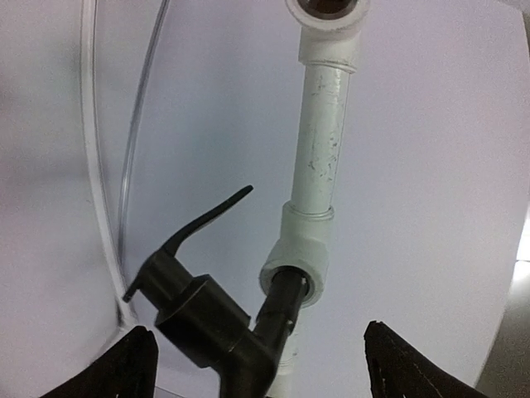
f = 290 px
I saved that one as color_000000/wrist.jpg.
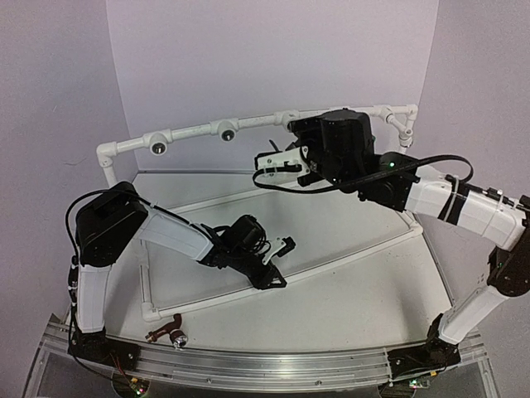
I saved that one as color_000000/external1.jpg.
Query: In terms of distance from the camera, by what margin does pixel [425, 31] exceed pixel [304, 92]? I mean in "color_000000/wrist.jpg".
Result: Taking pixel [304, 92] as the reference, pixel [425, 31] is farther away by 33.0 centimetres.
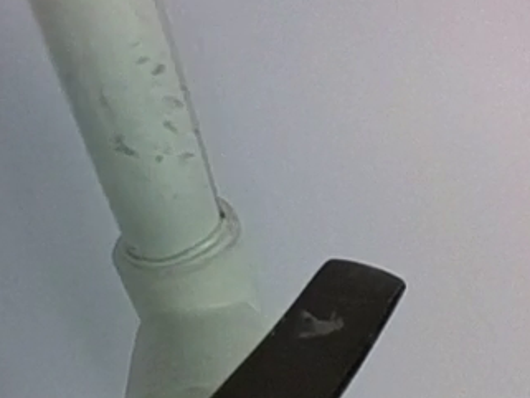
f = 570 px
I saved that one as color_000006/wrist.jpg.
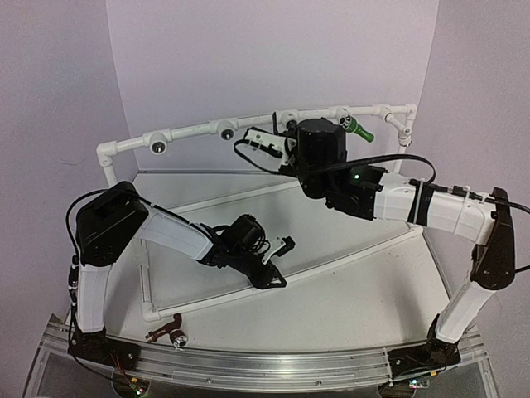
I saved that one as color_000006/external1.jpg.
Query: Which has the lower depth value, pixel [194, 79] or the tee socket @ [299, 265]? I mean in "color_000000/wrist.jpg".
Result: Between the tee socket @ [299, 265] and pixel [194, 79], the nearer to the camera turns out to be the tee socket @ [299, 265].
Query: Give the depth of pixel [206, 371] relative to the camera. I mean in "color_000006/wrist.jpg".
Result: The camera sees pixel [206, 371] at a depth of 12.1 centimetres.
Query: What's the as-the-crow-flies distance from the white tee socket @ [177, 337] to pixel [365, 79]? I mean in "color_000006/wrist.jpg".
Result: The white tee socket @ [177, 337] and pixel [365, 79] sit about 41.6 centimetres from each other.
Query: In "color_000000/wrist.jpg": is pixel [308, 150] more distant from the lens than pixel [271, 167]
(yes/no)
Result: No
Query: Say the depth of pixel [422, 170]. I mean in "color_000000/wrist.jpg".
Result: The distance from the camera to pixel [422, 170] is 50.3 centimetres.
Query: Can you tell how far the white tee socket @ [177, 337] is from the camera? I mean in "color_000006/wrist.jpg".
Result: Along the camera's viewing axis, the white tee socket @ [177, 337] is 12.7 centimetres out.
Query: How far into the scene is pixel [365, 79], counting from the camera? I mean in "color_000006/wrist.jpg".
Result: The distance between the lens and pixel [365, 79] is 50.3 centimetres.
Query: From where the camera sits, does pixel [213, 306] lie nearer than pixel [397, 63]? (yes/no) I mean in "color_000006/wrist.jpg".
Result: Yes
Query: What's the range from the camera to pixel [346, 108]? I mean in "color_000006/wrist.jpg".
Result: Pixel [346, 108] appears at a camera distance of 50.7 centimetres.
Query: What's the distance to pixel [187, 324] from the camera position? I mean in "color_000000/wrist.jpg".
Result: The distance from the camera to pixel [187, 324] is 9.5 centimetres.
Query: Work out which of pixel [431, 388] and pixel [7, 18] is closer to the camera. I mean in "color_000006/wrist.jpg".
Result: Between pixel [431, 388] and pixel [7, 18], the lens is nearest to pixel [7, 18].
